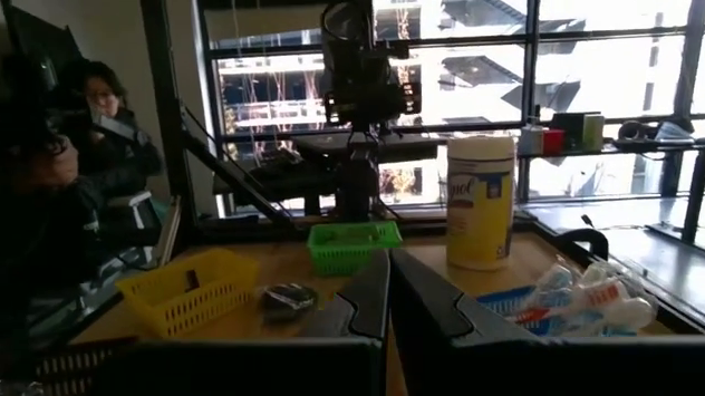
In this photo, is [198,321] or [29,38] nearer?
[198,321]

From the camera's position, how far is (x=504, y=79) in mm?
3439

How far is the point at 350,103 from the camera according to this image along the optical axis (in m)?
0.596

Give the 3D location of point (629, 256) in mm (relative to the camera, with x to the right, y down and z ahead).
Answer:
(1926, 404, 2454)

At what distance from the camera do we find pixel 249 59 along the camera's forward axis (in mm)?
3323

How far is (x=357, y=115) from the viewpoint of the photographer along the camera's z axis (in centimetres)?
59.8

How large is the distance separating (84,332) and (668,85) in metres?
4.577

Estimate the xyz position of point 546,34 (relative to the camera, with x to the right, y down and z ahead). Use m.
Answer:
(1.809, -1.534, 3.322)

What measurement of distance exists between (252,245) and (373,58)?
17.01 inches

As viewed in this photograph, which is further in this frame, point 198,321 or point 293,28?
point 293,28

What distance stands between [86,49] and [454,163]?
340.4 cm

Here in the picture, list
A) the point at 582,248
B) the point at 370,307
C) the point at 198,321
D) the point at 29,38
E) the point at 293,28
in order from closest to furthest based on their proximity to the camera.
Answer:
the point at 370,307, the point at 198,321, the point at 582,248, the point at 29,38, the point at 293,28

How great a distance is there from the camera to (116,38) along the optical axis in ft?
9.406

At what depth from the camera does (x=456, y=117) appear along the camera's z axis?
352.3cm

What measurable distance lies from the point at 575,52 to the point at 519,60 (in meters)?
0.516

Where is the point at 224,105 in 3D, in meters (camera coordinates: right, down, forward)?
(-1.212, -0.878, 3.438)

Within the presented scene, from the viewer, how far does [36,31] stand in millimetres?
2254

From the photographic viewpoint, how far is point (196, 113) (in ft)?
10.645

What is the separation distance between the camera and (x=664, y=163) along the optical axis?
3.311m

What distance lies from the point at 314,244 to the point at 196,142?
0.328m

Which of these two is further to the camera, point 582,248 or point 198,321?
point 582,248

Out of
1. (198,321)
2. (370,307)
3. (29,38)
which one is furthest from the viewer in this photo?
(29,38)

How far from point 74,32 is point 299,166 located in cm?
278.6
